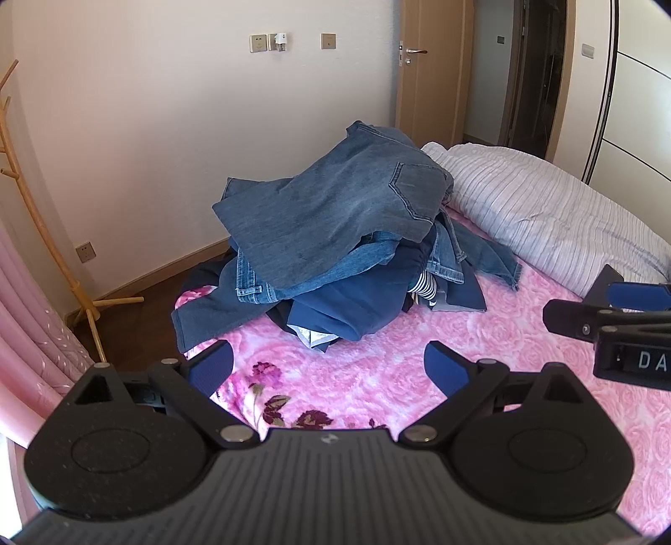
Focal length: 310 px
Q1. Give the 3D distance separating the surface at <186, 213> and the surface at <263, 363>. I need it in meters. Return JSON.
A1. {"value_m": 0.973}

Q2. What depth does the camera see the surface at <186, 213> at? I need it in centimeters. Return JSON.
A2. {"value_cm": 121.4}

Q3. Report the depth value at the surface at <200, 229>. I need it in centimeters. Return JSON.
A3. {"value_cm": 129.4}

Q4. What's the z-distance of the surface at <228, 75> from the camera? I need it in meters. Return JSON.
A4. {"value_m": 0.959}

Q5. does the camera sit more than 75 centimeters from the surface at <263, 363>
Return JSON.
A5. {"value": false}

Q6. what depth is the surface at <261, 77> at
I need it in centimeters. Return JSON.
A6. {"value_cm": 102.9}

